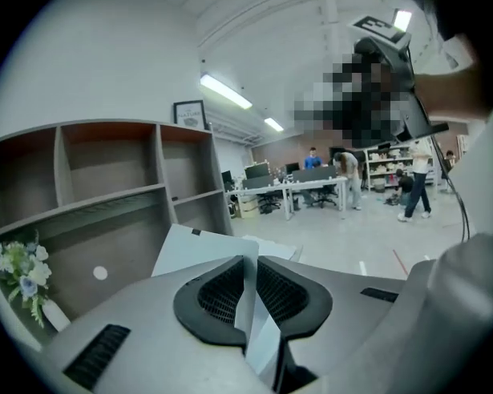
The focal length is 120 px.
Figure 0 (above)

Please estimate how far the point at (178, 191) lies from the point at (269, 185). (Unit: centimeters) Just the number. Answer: 230
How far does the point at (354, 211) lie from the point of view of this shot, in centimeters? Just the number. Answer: 203
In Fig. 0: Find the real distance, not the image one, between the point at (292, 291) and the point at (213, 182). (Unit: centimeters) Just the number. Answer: 58
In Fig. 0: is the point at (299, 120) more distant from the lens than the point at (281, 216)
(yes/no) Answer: yes
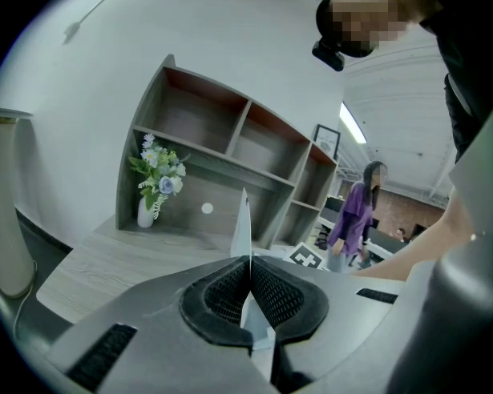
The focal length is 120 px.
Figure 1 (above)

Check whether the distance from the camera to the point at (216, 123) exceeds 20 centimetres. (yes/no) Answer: yes
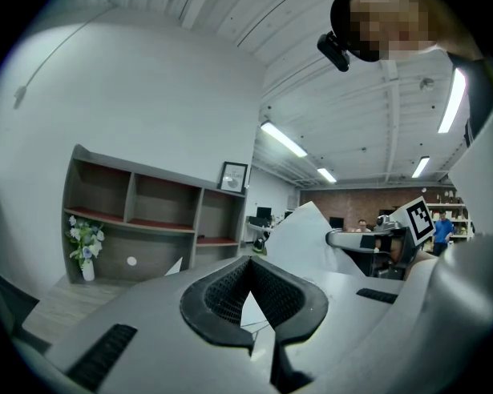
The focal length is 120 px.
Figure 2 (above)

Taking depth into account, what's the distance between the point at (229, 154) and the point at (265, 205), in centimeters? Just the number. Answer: 390
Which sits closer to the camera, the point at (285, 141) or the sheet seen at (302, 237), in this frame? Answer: sheet seen at (302, 237)
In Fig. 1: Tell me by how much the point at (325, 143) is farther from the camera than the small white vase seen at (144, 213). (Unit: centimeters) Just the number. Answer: 23
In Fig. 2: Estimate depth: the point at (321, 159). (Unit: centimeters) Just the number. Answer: 320
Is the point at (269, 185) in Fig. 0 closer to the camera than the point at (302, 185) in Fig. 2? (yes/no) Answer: yes
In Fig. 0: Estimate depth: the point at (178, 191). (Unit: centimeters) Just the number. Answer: 51
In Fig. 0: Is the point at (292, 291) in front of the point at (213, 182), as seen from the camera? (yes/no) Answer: yes
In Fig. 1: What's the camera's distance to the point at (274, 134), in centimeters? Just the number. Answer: 53
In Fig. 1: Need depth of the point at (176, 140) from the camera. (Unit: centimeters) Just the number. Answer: 30
